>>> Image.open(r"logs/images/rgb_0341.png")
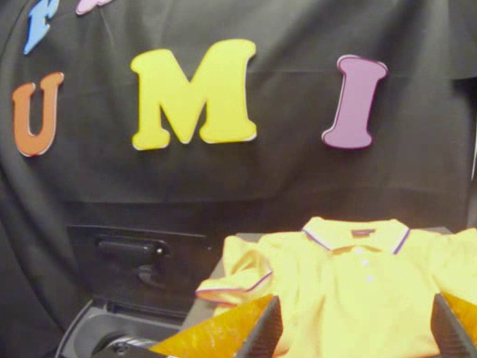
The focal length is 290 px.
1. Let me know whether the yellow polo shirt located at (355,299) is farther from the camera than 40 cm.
nope
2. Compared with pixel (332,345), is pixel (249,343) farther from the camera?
nope
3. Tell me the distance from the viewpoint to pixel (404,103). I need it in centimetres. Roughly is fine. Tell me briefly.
From the lens, pixel (404,103) is about 65 cm away.
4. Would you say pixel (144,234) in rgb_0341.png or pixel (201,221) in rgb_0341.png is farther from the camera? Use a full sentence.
Of pixel (144,234) in rgb_0341.png and pixel (201,221) in rgb_0341.png, the more remote from the camera is pixel (201,221) in rgb_0341.png.
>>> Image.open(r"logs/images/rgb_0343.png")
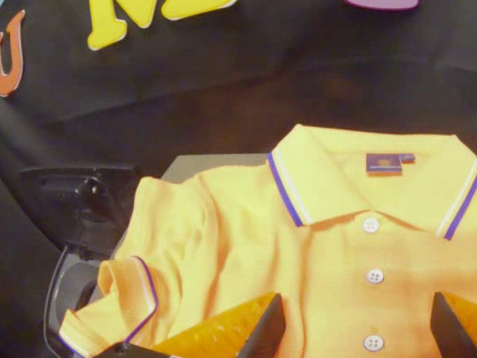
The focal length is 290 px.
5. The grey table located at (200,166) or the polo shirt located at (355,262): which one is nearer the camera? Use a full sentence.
From the camera's viewpoint, the closer of the grey table located at (200,166) and the polo shirt located at (355,262) is the polo shirt.
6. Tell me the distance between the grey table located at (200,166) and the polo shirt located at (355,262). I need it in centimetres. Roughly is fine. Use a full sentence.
Measured in 3D, the distance from the grey table located at (200,166) to the polo shirt located at (355,262) is 18 cm.
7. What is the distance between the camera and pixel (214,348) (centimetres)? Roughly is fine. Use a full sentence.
In this image, the depth of pixel (214,348) is roughly 9 cm.
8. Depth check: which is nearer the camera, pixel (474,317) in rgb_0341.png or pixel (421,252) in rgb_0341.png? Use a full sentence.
Measured from the camera, the closer of pixel (474,317) in rgb_0341.png and pixel (421,252) in rgb_0341.png is pixel (474,317) in rgb_0341.png.
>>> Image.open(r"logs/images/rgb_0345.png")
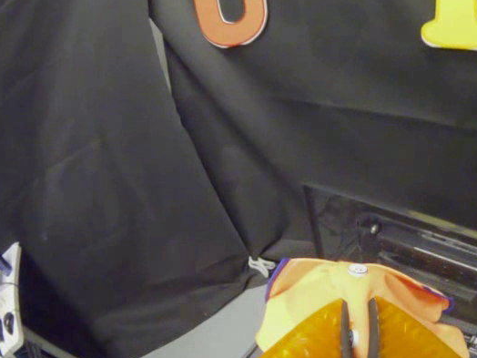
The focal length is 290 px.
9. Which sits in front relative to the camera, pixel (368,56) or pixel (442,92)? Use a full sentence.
Comparing pixel (368,56) and pixel (442,92), the smaller distance from the camera belongs to pixel (442,92).
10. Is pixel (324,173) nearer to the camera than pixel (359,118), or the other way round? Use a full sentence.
Comparing how far pixel (359,118) and pixel (324,173) are from the camera, the nearer is pixel (359,118).
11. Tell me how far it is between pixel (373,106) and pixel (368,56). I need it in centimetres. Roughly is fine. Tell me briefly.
The estimated distance from pixel (368,56) to pixel (373,106) is 12 cm.
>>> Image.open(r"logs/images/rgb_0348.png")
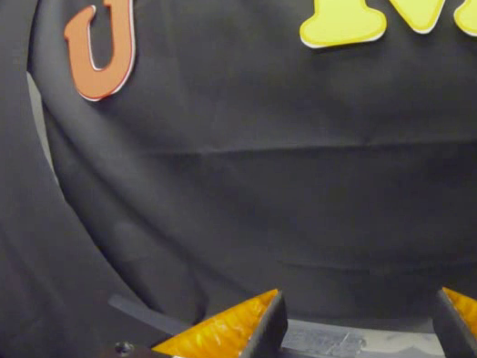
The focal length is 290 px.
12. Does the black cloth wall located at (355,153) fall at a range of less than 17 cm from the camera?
nope
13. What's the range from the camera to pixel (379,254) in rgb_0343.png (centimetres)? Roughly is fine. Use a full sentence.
Measured from the camera, pixel (379,254) in rgb_0343.png is 14 cm away.
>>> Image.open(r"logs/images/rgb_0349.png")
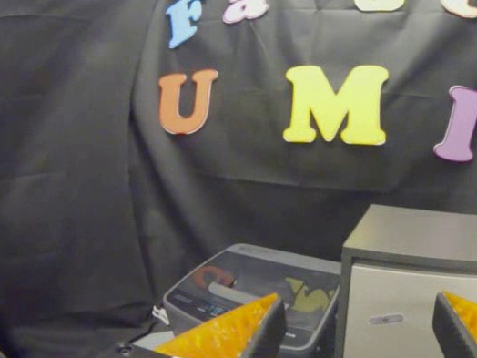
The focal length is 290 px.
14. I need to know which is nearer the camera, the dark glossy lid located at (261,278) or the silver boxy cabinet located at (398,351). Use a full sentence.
Depth-wise, of the dark glossy lid located at (261,278) and the silver boxy cabinet located at (398,351), the nearer is the silver boxy cabinet.
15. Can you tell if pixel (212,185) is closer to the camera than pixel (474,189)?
nope
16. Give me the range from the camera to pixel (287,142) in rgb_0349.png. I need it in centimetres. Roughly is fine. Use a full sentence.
The distance between the lens and pixel (287,142) in rgb_0349.png is 103 cm.
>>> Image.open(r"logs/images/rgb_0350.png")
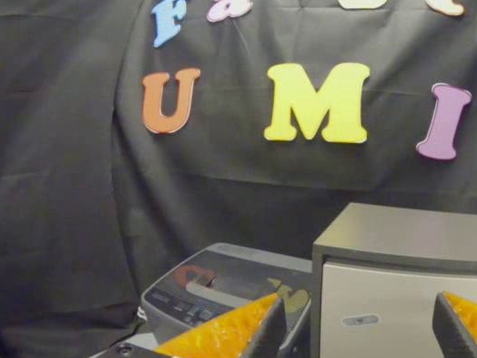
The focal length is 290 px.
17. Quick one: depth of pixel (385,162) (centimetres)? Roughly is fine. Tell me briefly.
Pixel (385,162) sits 86 cm from the camera.
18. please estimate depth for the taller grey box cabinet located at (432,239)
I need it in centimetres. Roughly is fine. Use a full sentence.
Looking through the camera, the taller grey box cabinet located at (432,239) is about 36 cm away.
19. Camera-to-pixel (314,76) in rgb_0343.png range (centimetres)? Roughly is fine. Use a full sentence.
From the look of it, pixel (314,76) in rgb_0343.png is 50 cm from the camera.
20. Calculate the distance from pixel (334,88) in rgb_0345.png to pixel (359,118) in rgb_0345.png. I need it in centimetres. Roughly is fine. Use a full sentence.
The real-world distance between pixel (334,88) in rgb_0345.png and pixel (359,118) in rgb_0345.png is approximately 9 cm.
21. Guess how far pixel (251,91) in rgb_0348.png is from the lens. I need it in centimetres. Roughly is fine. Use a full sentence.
In camera coordinates, pixel (251,91) in rgb_0348.png has a depth of 45 cm.
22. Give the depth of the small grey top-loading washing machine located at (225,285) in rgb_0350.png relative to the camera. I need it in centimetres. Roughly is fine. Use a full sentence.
The camera sees the small grey top-loading washing machine located at (225,285) in rgb_0350.png at a depth of 68 cm.
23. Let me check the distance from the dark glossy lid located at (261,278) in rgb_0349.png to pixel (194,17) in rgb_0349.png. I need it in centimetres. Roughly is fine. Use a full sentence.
The direct distance between the dark glossy lid located at (261,278) in rgb_0349.png and pixel (194,17) in rgb_0349.png works out to 129 cm.
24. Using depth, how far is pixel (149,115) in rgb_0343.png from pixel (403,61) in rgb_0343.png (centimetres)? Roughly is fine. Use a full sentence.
The Euclidean distance from pixel (149,115) in rgb_0343.png to pixel (403,61) in rgb_0343.png measures 55 cm.
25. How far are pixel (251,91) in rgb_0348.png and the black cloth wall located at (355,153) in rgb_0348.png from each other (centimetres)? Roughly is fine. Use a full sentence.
The straight-line distance between pixel (251,91) in rgb_0348.png and the black cloth wall located at (355,153) in rgb_0348.png is 20 cm.
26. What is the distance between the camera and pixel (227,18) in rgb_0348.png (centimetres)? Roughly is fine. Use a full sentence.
The distance between the camera and pixel (227,18) in rgb_0348.png comes out to 41 cm.
